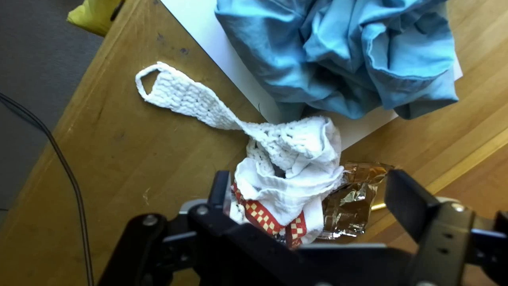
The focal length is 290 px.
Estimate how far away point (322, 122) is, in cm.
30.6
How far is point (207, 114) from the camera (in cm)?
33.4
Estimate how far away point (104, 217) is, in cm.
41.8
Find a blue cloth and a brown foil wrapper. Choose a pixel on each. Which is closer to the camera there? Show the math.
Blue cloth: at (337, 56), depth ≈ 22.9 cm
Brown foil wrapper: at (349, 207), depth ≈ 44.2 cm
Depths: 22.9 < 44.2
Closer to the camera: blue cloth
